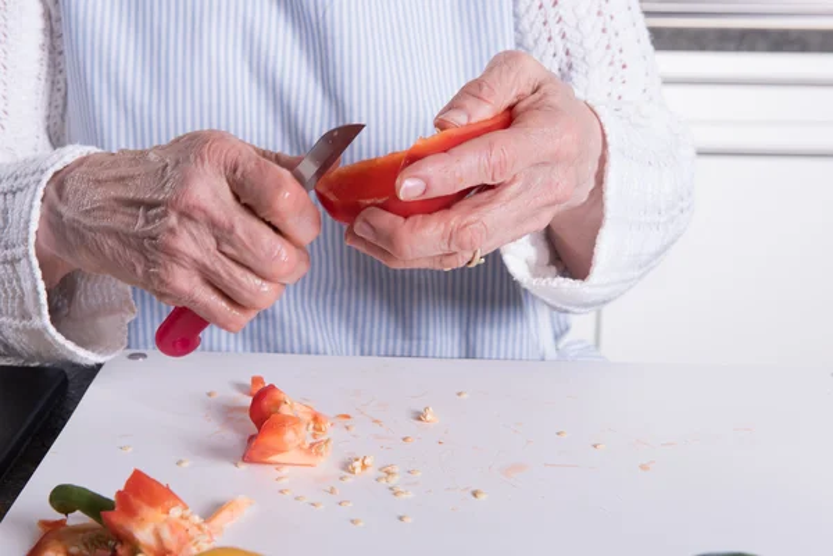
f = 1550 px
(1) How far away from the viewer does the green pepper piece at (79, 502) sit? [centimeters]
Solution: The green pepper piece at (79, 502) sits about 72.6cm away.
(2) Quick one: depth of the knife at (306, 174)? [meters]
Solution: Its depth is about 0.797m.
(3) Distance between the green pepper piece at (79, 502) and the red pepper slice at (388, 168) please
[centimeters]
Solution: Looks like 22.5cm.
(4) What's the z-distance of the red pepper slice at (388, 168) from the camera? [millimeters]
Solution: Roughly 791mm from the viewpoint.
